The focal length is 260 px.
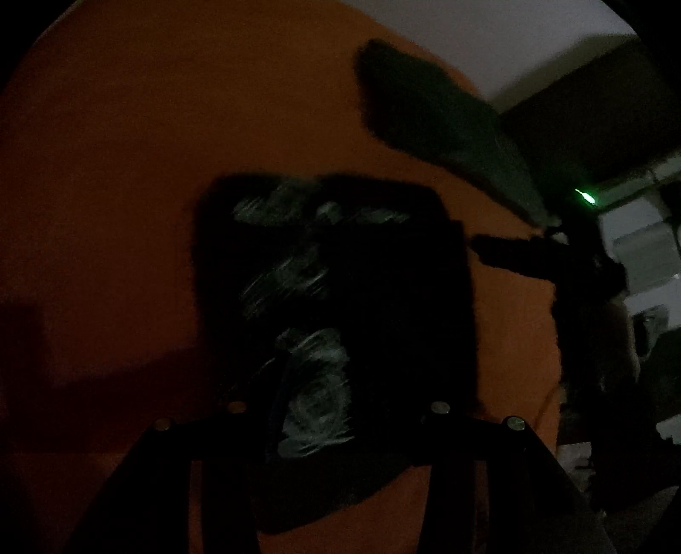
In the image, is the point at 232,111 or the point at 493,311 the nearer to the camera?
the point at 232,111

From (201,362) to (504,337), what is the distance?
0.35m

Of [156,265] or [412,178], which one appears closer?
[156,265]

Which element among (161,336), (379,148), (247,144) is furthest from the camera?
(379,148)

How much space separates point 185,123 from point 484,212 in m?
0.41

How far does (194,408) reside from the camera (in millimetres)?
130

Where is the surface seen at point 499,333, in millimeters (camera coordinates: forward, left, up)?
(299, -214, -55)

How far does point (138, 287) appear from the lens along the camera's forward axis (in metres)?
0.13

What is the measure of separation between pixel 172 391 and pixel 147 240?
0.314 feet

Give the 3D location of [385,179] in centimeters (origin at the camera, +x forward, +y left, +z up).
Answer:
(25.1, -4.9, 11.6)

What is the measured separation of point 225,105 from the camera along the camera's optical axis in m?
0.18

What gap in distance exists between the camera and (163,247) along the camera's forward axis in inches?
5.50

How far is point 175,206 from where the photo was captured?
14.7 centimetres

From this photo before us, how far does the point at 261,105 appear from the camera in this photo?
0.20 meters

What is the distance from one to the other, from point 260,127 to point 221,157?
50 mm

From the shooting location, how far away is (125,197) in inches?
5.03

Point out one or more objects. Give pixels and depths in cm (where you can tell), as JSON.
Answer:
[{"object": "black printed garment", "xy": [341, 298]}, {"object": "orange bench", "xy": [127, 192], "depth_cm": 12.9}]

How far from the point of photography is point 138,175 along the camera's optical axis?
5.26 inches
